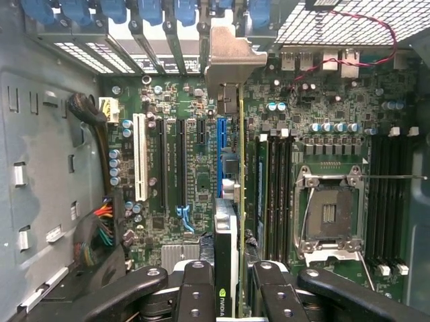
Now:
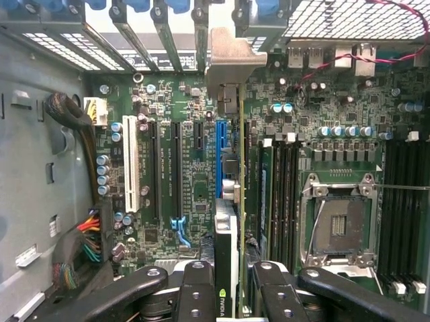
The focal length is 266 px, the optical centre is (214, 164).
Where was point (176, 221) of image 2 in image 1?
[181, 209]
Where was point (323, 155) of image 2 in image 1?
[314, 149]
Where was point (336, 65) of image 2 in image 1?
[324, 68]
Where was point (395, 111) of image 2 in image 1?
[379, 109]
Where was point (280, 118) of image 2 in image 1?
[275, 116]
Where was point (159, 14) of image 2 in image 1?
[170, 27]
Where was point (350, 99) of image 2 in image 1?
[338, 98]
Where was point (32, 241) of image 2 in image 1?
[58, 222]
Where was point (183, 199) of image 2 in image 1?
[187, 189]
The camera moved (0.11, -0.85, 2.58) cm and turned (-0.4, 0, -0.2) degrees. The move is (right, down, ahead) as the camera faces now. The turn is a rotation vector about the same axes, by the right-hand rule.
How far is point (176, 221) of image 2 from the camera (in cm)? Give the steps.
Match in image 1: (181, 209)
Lens distortion: small
With the camera's turn undone = (181, 209) rotated by (0.4, 0, 0.2) degrees = (181, 207)
Disparity in y = 207 − 221 = -14 px
Pixels from centre = 207 − 164 = 43 px
Depth = (focal length × move down − pixels from centre × move ahead) ÷ disparity = (266 × (-0.85) − 43 × 2.58) ÷ (-14) = (-226.1 − 110.94) ÷ (-14) = -337.04 ÷ (-14) = 24.1 cm
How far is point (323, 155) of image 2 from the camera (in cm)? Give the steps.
Match in image 1: (314, 149)
Lens distortion: small
With the camera's turn undone = (314, 149) rotated by (0.4, 0, 0.2) degrees = (314, 147)
Disparity in x = 314 − 323 = -9 px, too small to triangulate
Estimated depth ≈ 24.6 cm
